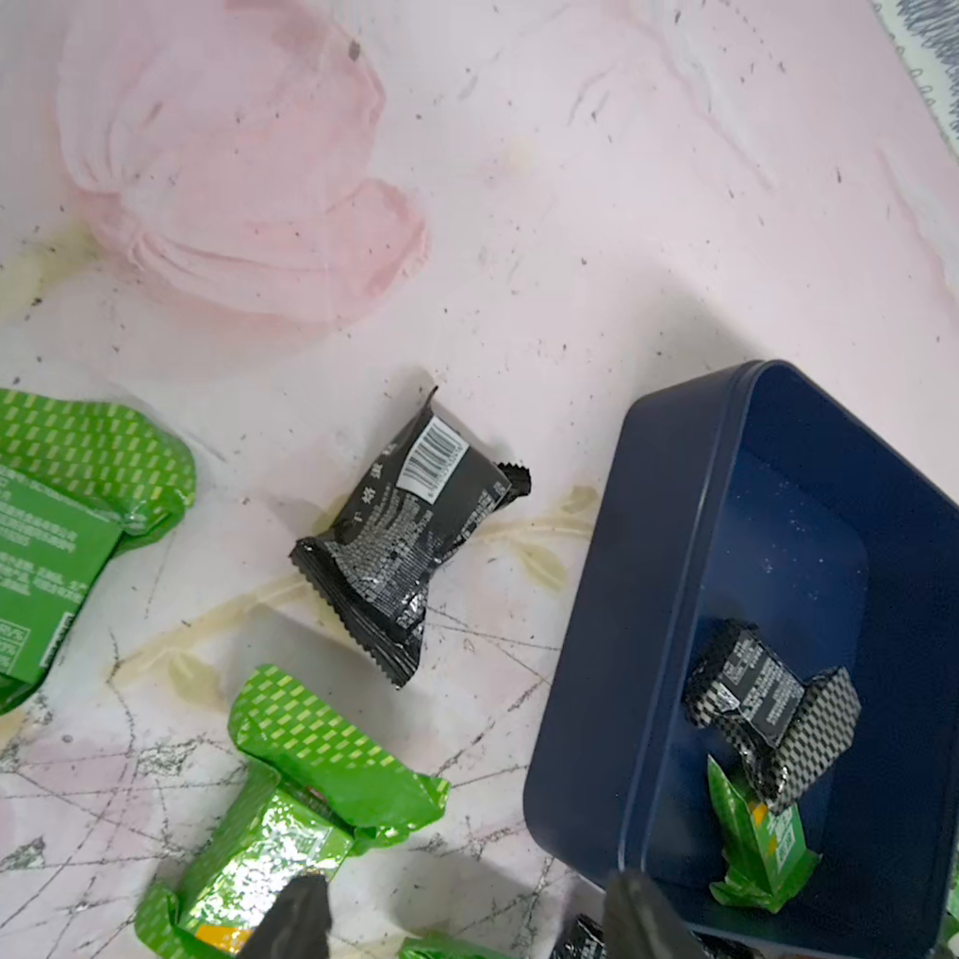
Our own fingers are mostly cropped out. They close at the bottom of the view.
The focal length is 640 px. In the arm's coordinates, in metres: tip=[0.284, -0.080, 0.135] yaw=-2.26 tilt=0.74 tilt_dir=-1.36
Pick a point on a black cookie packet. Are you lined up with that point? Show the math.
Black cookie packet: pixel (766, 700)
Where the gripper would land, going straight down: (300, 771)
Error right in the picture: about 0.198 m
Error up in the picture: about 0.005 m
Picture right, in the arm's axes = (cos(yaw), sin(yaw)) = (cos(-2.26), sin(-2.26)) = (-0.636, -0.772)
Picture up, in the arm's axes = (-sin(yaw), cos(yaw)) = (0.772, -0.636)
Move = error right * picture right + error up * picture up = 0.198 * (-0.636, -0.772) + 0.005 * (0.772, -0.636) = (-0.122, -0.156) m
Target = tip + move = (0.284, -0.080) + (-0.122, -0.156) = (0.162, -0.236) m
Length of the move = sqrt((-0.122)^2 + (-0.156)^2) = 0.198 m
Lined up (within 0.02 m)? 0.198 >= 0.02, so no
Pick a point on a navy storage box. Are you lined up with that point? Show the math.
Navy storage box: pixel (800, 550)
Where the gripper would land, going straight down: (300, 771)
Error right in the picture: about 0.253 m
Error up in the picture: about 0.069 m
Picture right, in the arm's axes = (cos(yaw), sin(yaw)) = (cos(-2.26), sin(-2.26)) = (-0.636, -0.772)
Picture up, in the arm's axes = (-sin(yaw), cos(yaw)) = (0.772, -0.636)
Move = error right * picture right + error up * picture up = 0.253 * (-0.636, -0.772) + 0.069 * (0.772, -0.636) = (-0.108, -0.239) m
Target = tip + move = (0.284, -0.080) + (-0.108, -0.239) = (0.176, -0.319) m
Length of the move = sqrt((-0.108)^2 + (-0.239)^2) = 0.262 m
Lined up (within 0.02 m)? 0.262 >= 0.02, so no
